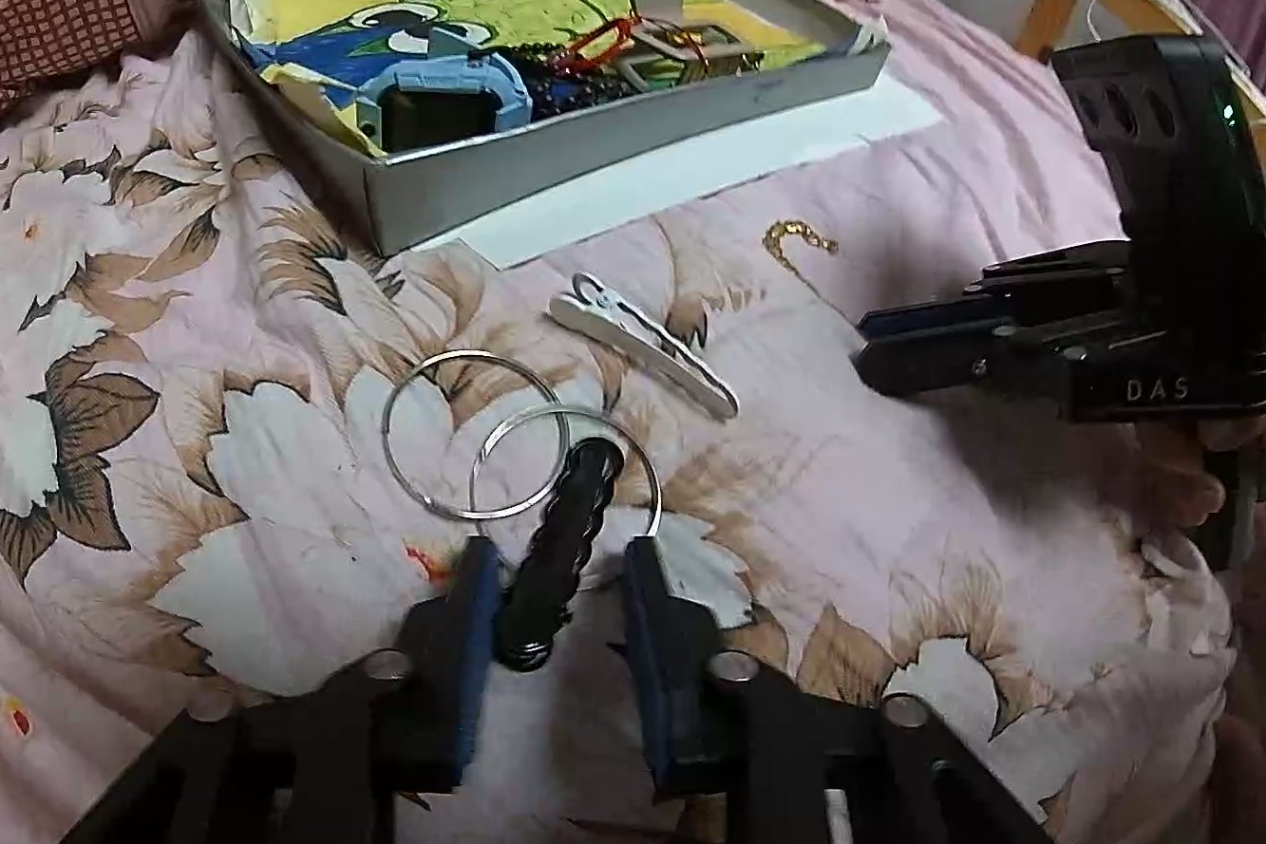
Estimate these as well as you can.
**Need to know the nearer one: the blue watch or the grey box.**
blue watch

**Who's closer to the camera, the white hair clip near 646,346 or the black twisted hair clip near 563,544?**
black twisted hair clip

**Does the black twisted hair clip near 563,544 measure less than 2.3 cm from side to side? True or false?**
true

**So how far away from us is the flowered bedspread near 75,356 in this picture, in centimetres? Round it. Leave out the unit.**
13

